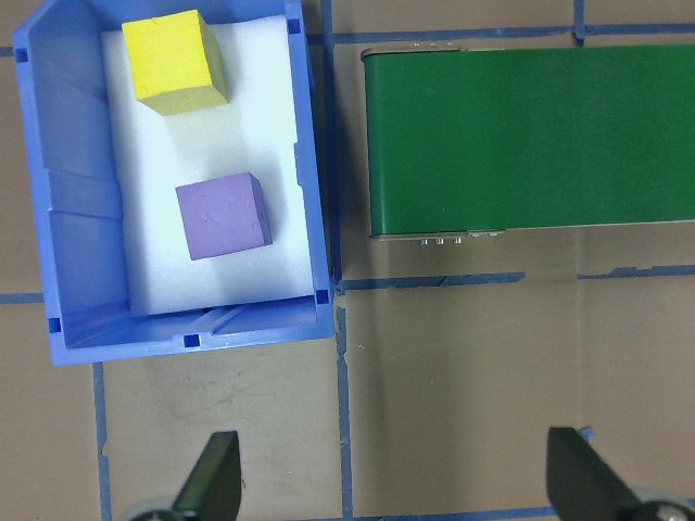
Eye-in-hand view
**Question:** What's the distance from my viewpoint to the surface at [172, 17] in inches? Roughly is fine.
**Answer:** About 16 inches.

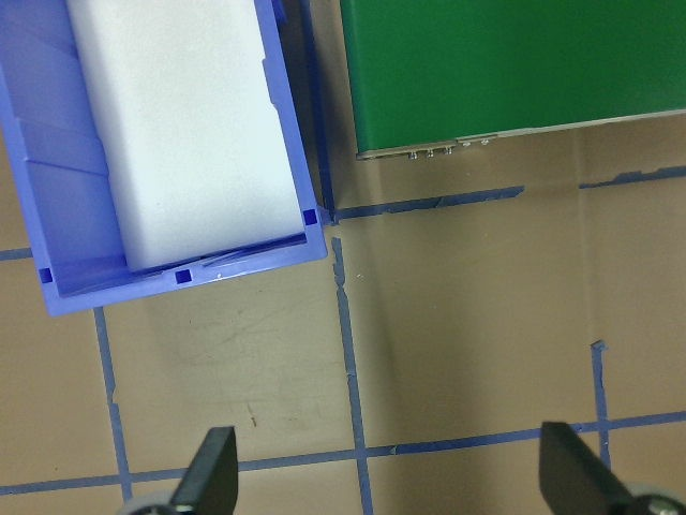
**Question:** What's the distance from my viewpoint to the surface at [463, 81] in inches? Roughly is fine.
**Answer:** About 16 inches.

